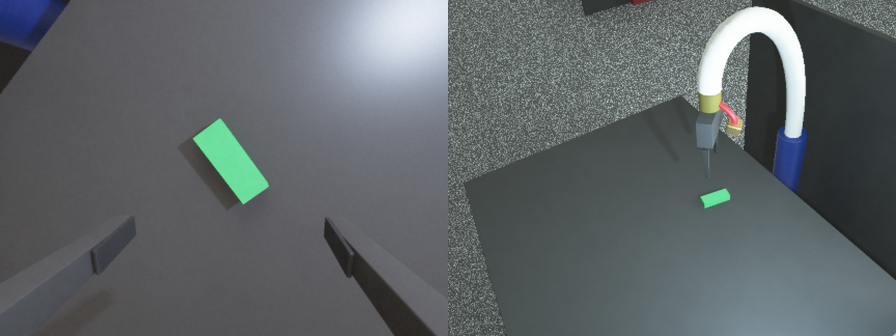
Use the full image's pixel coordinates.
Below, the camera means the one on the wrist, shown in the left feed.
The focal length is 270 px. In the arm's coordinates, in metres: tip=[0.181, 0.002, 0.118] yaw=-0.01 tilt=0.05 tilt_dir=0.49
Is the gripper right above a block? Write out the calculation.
Block: pixel (231, 161)
Going straight down, the gripper lands at: (234, 171)
Offset right in the image: about -0.003 m
Offset up in the image: about 0.009 m
Image right, in the arm's axes = (cos(yaw), sin(yaw)) = (cos(-0.01), sin(-0.01)) = (1.000, -0.010)
Image up, in the arm's axes = (-sin(yaw), cos(yaw)) = (0.010, 1.000)
Move = offset right * image right + offset up * image up = -0.003 * (1.000, -0.010) + 0.009 * (0.010, 1.000) = (-0.003, 0.009) m
New position = tip + move = (0.181, 0.002) + (-0.003, 0.009) = (0.178, 0.011) m
Length of the move = sqrt((-0.003)^2 + 0.009^2) = 0.009 m
Lined up (within 0.02 m)? 0.009 < 0.02, so yes
